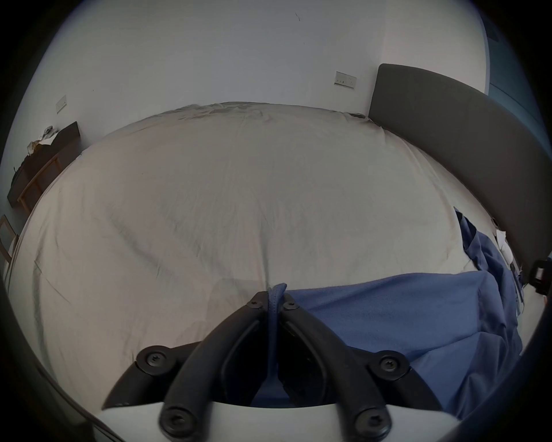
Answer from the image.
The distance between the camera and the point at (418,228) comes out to 18 centimetres.
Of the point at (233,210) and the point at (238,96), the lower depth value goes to the point at (233,210).
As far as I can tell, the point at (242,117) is 51 centimetres from the camera.
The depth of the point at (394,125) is 77 centimetres.
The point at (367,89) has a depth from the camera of 83 centimetres.
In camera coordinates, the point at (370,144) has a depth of 42 centimetres.
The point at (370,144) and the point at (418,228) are 36 centimetres apart.
